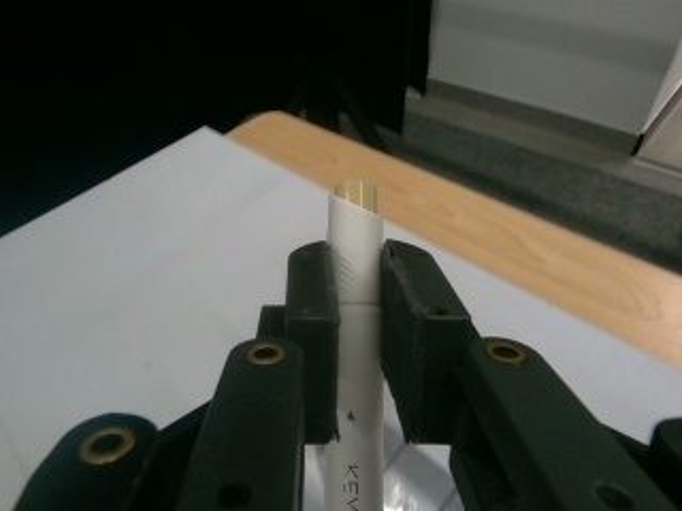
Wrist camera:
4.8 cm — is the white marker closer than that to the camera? No.
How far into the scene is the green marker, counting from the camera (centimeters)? There isn't a green marker in this view.
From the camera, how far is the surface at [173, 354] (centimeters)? Around 30.9 cm.
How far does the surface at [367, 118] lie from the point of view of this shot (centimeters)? Around 144.5 cm.
